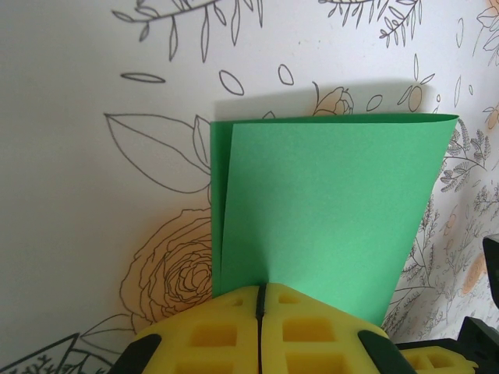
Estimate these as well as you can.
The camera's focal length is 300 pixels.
The gap from the gripper tips to the green sheet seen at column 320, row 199 is around 3.6 cm.
